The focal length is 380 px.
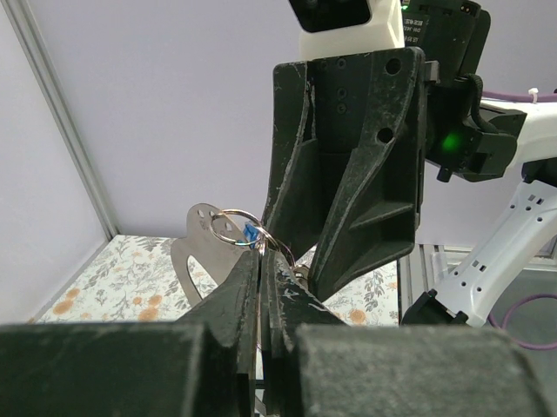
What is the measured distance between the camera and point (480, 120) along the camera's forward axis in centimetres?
28.1

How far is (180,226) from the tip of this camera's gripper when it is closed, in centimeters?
82.8

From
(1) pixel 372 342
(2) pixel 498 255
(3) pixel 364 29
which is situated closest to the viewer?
(1) pixel 372 342

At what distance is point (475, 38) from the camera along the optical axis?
257 millimetres

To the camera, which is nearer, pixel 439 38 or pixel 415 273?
pixel 439 38

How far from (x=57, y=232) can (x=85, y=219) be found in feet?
0.291

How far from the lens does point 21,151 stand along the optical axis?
0.735 meters

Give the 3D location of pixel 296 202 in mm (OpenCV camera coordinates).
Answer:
(9, -3, 188)

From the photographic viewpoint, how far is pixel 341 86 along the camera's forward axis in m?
0.195

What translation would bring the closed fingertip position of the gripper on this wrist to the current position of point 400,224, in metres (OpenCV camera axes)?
(0.068, -0.012, 0.046)

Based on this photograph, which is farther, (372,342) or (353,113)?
(353,113)

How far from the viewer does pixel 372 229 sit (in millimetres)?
187

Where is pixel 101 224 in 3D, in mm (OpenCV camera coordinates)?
(-465, 42, 967)

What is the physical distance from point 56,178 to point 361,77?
83.3 centimetres

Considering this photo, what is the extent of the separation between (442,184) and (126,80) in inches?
26.21

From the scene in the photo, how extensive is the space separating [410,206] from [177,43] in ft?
2.092

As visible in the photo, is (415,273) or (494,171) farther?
(415,273)

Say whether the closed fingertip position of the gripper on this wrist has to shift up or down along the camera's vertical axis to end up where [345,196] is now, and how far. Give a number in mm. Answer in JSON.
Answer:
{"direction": "up", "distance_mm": 25}

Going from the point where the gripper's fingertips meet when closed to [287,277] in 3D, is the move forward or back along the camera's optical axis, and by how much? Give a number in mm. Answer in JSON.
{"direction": "back", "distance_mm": 39}

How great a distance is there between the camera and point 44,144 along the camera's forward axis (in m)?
0.789

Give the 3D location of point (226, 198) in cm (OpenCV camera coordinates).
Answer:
(-12.0, -2.3, 86.1)

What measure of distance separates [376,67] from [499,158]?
17.1 centimetres

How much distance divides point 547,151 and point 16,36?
895 mm

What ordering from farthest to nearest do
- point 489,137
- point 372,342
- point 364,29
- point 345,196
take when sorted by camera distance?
point 489,137
point 364,29
point 345,196
point 372,342

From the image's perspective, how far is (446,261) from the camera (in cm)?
76.4

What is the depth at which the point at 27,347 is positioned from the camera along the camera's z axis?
3.1cm

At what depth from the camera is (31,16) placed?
0.715 m
